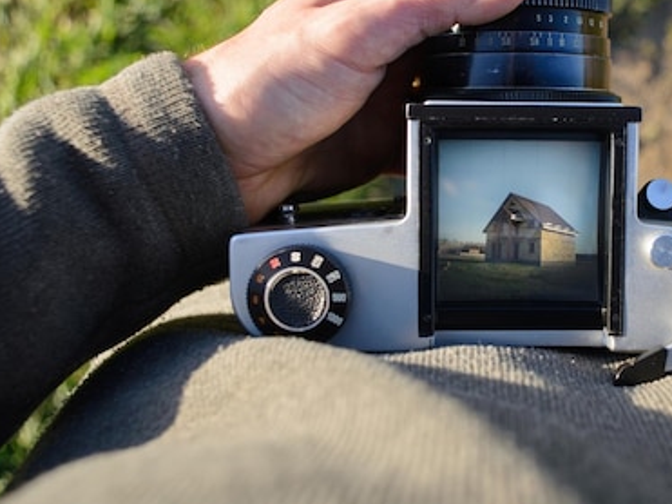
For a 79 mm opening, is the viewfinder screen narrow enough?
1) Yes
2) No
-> 1)
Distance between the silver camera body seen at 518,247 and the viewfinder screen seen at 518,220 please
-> 8 mm.
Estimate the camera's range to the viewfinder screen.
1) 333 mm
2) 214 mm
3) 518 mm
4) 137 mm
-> 3)
